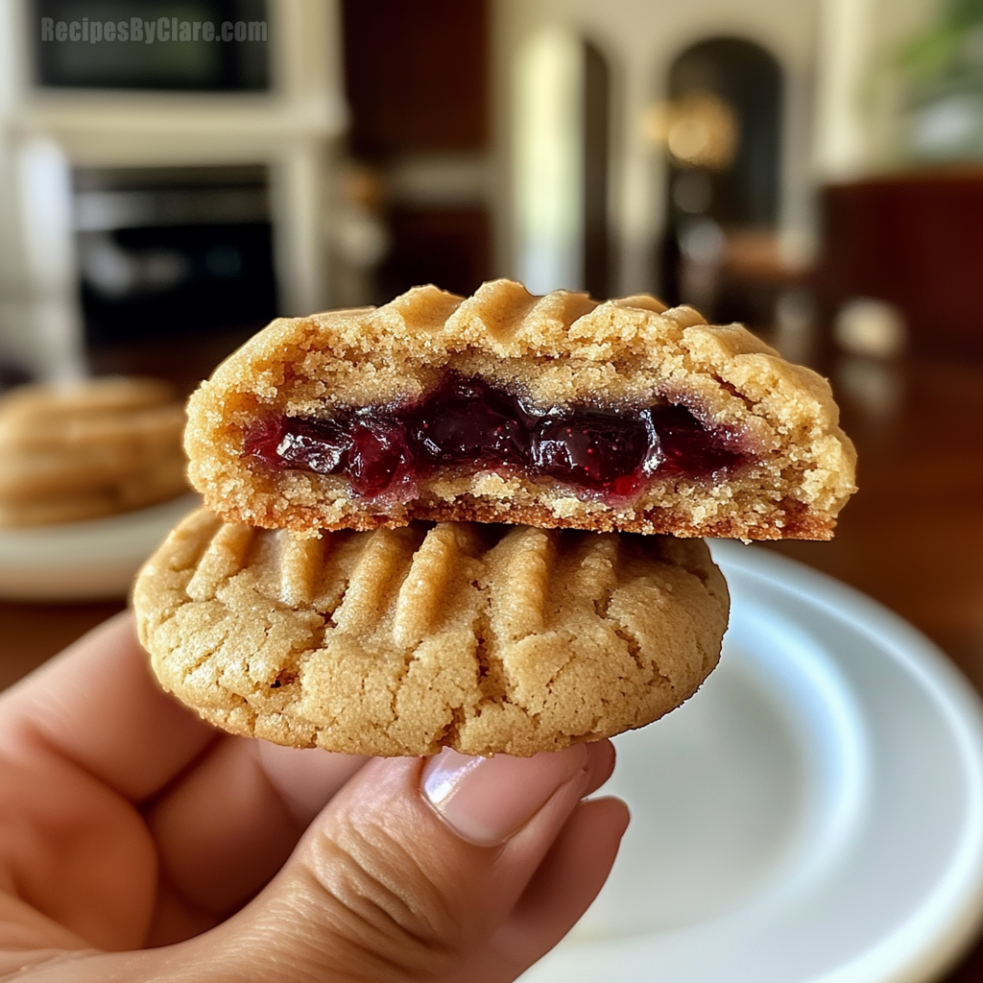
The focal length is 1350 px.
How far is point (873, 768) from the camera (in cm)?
15.5
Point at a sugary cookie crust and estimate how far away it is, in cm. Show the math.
Location: (543, 373)
Endpoints: (195, 398), (838, 427)
Size in the image = sqrt((838 - 195)^2 + (427 - 398)^2) = 644 px
True size ≈ 6.1 cm
Depth = focal length * true size / size in the image = 1350 * 6.1 / 644 = 12.8 cm
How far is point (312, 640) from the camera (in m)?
0.120
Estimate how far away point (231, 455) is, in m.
0.130
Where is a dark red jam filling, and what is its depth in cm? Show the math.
Location: (496, 442)
Endpoints: (249, 442), (744, 453)
Size in the image = sqrt((744 - 249)^2 + (453 - 442)^2) = 495 px
True size ≈ 4.8 cm
Depth = focal length * true size / size in the image = 1350 * 4.8 / 495 = 13.1 cm
